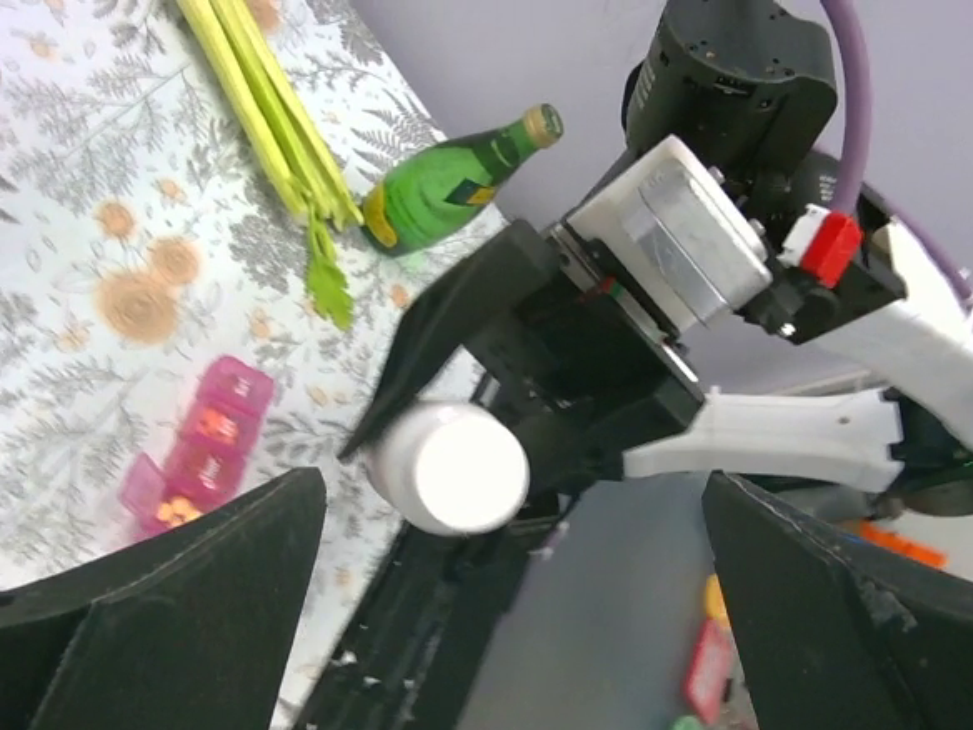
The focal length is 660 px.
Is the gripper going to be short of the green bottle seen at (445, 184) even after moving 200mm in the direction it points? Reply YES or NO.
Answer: YES
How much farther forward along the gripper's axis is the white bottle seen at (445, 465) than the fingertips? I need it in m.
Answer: 0.043
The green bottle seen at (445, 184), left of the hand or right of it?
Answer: left
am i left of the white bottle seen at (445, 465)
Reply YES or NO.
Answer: NO
